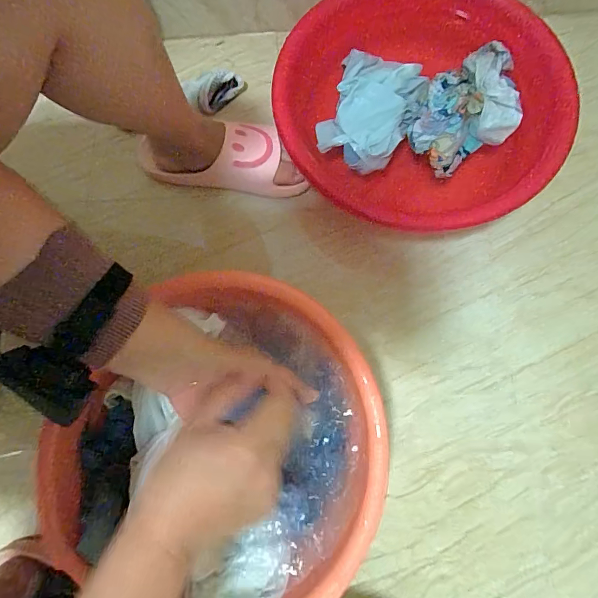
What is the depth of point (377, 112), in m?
0.526
